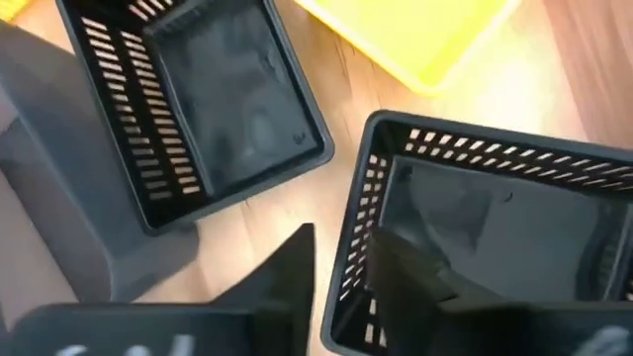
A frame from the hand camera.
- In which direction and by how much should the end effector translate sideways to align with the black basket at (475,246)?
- 8.5 centimetres right
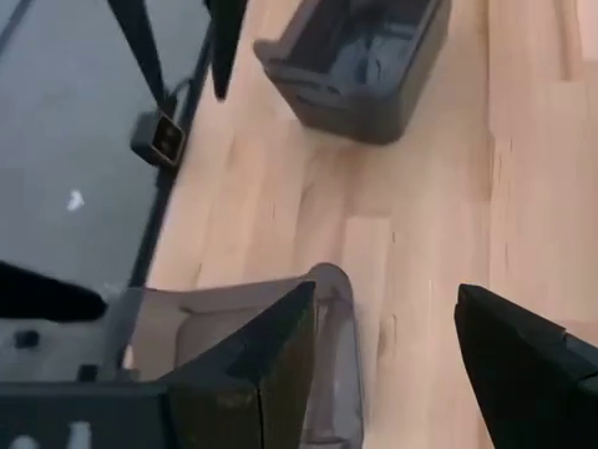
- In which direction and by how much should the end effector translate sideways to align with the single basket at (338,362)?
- 2.5 centimetres left
